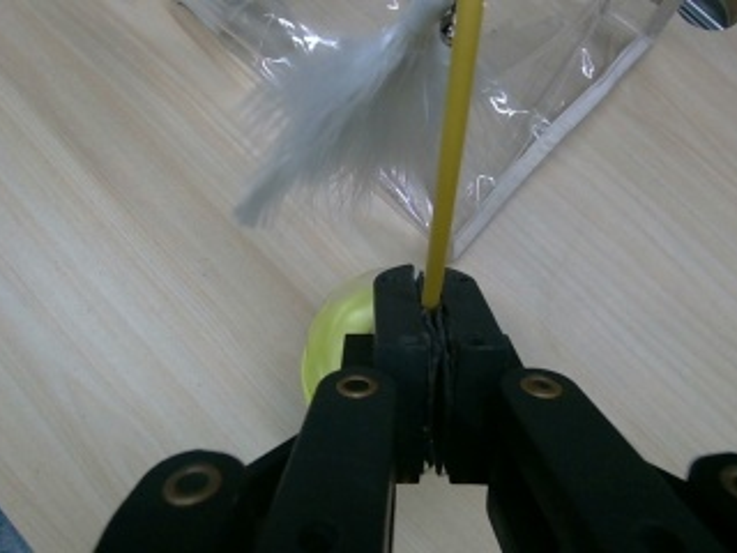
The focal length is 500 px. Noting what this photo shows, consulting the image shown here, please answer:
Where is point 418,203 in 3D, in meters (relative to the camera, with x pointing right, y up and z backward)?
(0.029, 0.042, -0.291)

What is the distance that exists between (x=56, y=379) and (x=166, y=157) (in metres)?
0.139

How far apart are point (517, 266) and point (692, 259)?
0.104m

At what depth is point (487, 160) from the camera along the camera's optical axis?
11.58 inches

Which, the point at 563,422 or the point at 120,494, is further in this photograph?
the point at 120,494

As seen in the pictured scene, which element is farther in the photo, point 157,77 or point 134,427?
point 157,77

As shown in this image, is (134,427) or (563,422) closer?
(563,422)

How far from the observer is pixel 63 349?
277 mm

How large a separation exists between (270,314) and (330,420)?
22.1cm

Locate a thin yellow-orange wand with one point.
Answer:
(454, 139)

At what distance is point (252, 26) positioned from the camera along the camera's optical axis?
0.315 metres

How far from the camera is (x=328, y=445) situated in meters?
0.061

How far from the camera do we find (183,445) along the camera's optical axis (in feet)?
0.875

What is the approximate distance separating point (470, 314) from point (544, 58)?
0.915ft

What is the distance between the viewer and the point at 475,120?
300 mm

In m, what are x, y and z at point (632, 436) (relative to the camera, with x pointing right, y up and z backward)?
(0.143, -0.087, -0.268)

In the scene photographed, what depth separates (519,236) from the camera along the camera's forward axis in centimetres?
29.0

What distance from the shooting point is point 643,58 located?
31.4 centimetres
